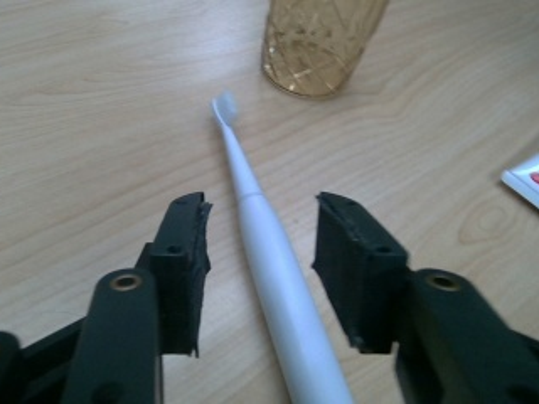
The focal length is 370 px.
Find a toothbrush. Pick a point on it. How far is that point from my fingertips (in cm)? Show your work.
Where the fingertips would meet: at (255, 226), depth ≈ 11.4 cm
Toothbrush: at (314, 377), depth ≈ 15.5 cm
Forward = object depth − fingertip depth = 15.5 − 11.4 = 4.1 cm
Right of the fingertips ≈ 2.9 cm
Down from the fingertips ≈ 6.8 cm
Distance = √(forward² + right² + down²) = √(4.1² + 2.9² + 6.8²) = 8.5 cm
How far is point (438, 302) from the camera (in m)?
0.063
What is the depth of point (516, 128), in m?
0.276
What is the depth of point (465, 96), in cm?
29.0
